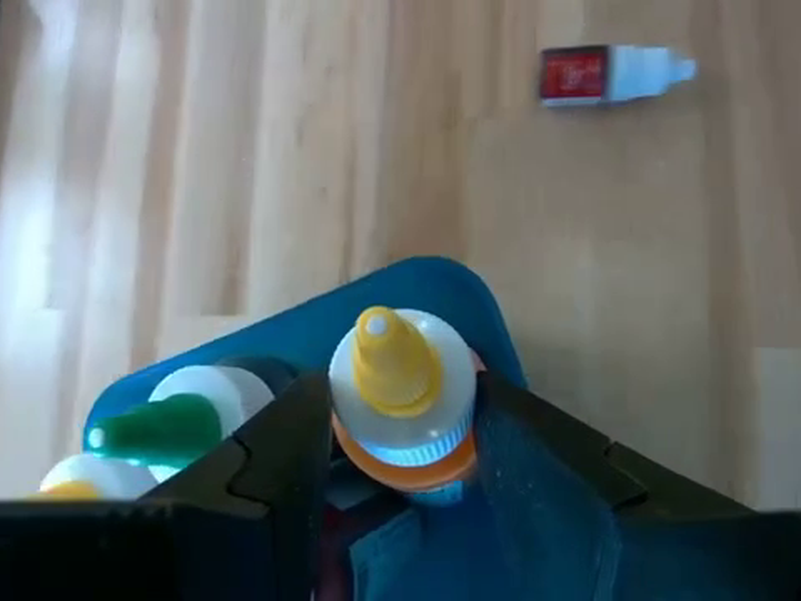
fingertip-to-bottle seen at (591, 74) displacement (mm):
67 right, 67 up, 102 forward
